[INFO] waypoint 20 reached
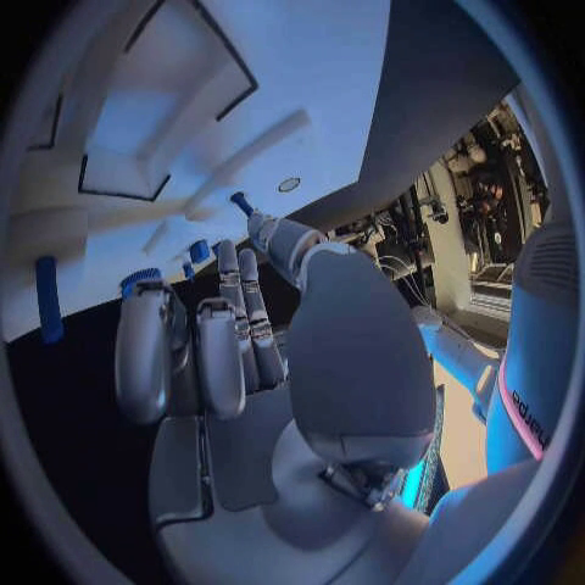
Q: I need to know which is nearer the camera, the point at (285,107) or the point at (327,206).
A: point at (285,107)
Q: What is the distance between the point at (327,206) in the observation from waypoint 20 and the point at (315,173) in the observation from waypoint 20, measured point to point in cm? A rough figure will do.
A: 14
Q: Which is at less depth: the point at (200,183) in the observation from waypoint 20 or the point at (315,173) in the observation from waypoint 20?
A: point at (200,183) in the observation from waypoint 20
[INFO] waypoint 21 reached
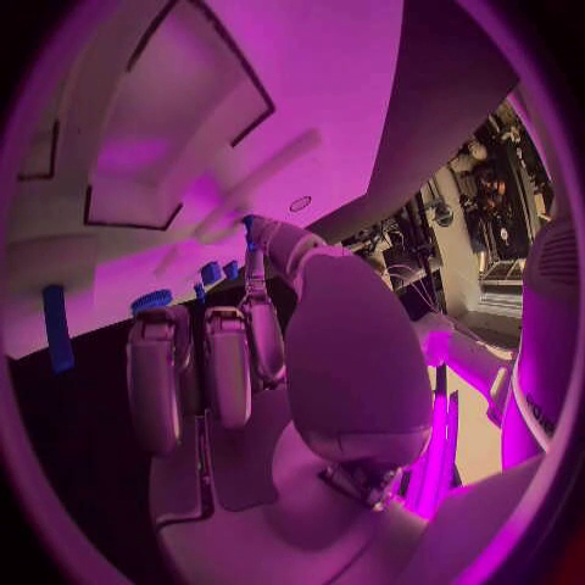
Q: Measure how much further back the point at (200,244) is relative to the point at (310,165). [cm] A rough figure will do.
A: 3
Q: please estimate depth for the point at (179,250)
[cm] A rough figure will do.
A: 12
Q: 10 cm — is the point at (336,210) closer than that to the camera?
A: No.
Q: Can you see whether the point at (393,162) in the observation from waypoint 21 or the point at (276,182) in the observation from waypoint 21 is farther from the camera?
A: point at (393,162) in the observation from waypoint 21
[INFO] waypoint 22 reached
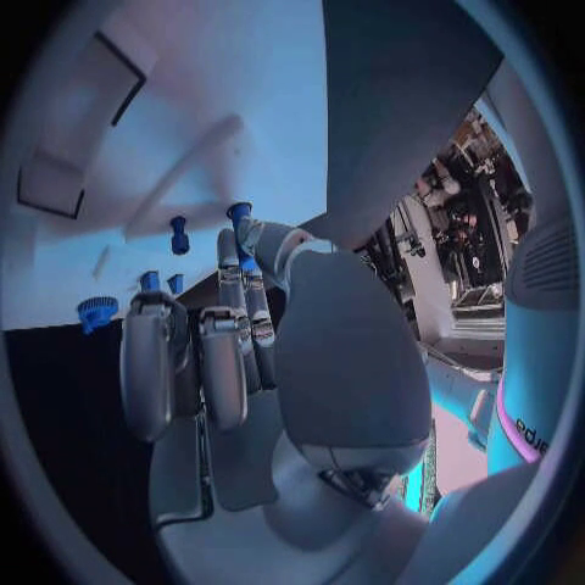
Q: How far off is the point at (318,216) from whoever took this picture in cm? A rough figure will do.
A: 22
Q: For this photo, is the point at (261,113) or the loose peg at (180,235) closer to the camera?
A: point at (261,113)
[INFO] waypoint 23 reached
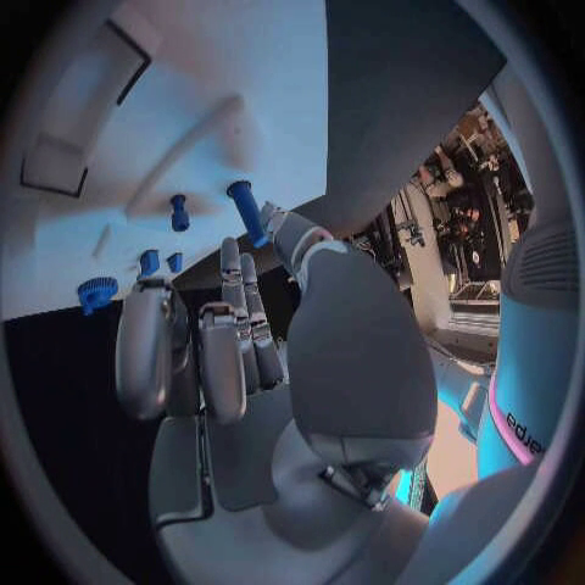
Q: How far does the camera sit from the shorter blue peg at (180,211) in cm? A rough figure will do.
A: 10
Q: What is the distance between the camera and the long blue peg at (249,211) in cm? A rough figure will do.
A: 12
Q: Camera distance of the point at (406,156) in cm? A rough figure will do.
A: 16
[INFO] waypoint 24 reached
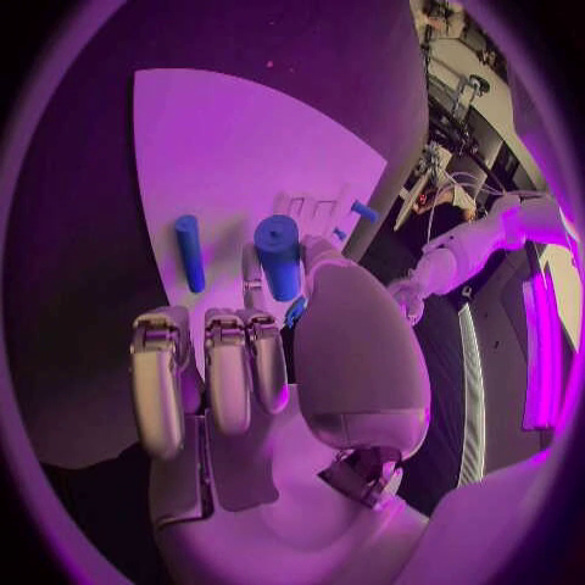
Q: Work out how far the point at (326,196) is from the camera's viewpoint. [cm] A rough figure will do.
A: 19
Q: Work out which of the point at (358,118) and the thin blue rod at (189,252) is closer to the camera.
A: thin blue rod at (189,252)
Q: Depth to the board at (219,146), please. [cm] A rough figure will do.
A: 8
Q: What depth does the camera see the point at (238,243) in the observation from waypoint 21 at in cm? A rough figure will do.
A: 17
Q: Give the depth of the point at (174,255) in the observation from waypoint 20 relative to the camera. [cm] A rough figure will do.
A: 17
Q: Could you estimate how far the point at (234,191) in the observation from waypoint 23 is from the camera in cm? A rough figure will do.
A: 12
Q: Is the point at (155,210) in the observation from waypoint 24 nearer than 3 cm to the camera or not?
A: No.
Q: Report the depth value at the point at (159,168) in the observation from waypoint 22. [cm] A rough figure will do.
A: 6
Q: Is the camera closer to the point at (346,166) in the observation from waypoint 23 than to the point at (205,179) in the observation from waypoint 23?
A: No.
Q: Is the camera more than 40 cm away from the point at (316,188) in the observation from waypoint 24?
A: No.
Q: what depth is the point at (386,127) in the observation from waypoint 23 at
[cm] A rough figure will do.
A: 11
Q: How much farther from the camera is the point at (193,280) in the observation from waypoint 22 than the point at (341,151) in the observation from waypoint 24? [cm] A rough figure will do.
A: 7
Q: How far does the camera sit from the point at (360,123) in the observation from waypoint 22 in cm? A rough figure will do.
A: 9
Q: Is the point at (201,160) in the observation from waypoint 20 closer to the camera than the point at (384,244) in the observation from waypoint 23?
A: Yes.
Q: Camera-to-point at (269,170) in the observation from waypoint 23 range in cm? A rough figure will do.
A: 12
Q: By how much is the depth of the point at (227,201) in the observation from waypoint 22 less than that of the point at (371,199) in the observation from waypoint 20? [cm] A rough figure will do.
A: 22
